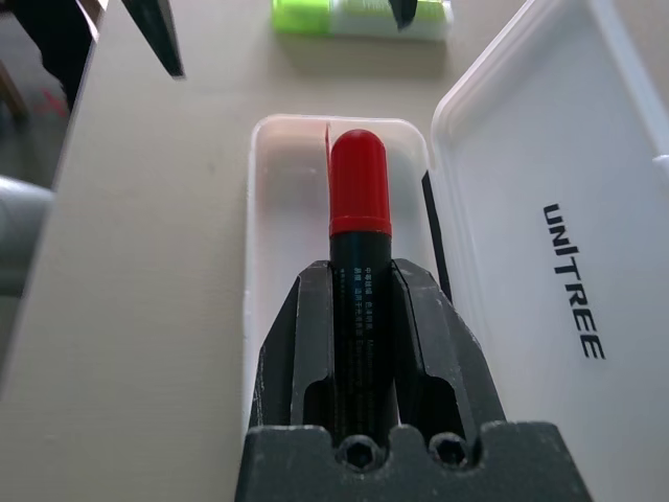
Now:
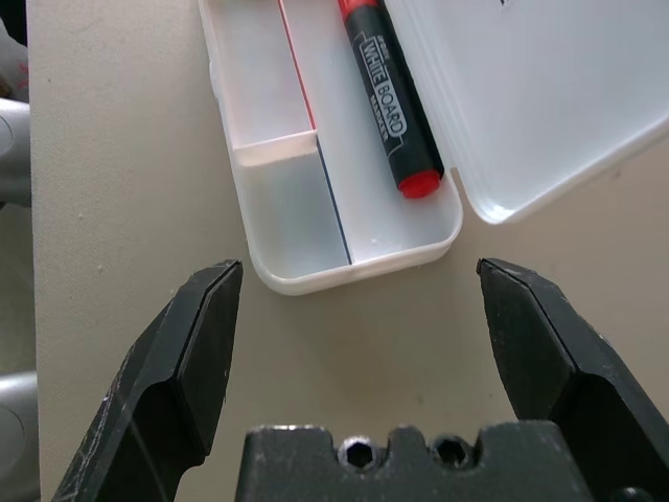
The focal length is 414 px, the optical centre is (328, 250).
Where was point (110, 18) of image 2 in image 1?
[149, 185]
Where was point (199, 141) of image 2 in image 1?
[211, 360]
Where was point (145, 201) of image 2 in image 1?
[134, 426]
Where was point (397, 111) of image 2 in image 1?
hidden
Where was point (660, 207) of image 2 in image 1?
out of view
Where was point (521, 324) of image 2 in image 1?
on the gripper
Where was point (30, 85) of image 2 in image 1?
[42, 246]
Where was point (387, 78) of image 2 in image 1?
hidden
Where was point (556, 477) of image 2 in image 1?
on the gripper
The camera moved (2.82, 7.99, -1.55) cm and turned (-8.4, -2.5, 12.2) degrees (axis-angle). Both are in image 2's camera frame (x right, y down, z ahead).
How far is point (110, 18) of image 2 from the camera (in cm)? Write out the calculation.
Same point in image 1: (149, 185)
Lens distortion: small
Without the rotation = (149, 185) rotated by (8.4, 2.5, -12.2) degrees = (149, 162)
Shift in y = 162 - 18 = 144 px
Pixels from centre = 162 - 250 = -88 px
Depth = (focal length * move down - pixels from centre * move ahead) / shift = (414 * 7.99 - (-88) * (-1.55)) / 144 = (3307.86 - 136.4) / 144 = 3171.46 / 144 = 22.0 cm
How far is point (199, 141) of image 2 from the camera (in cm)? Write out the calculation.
Same point in image 1: (211, 360)
Lens distortion: small
Without the rotation = (211, 360) rotated by (8.4, 2.5, -12.2) degrees = (252, 316)
Shift in y = 316 - 141 = 175 px
Pixels from centre = 316 - 250 = 66 px
Depth = (focal length * move down - pixels from centre * move ahead) / shift = (414 * 7.99 - 66 * (-1.55)) / 175 = (3307.86 - (-102.3)) / 175 = 3410.16 / 175 = 19.5 cm
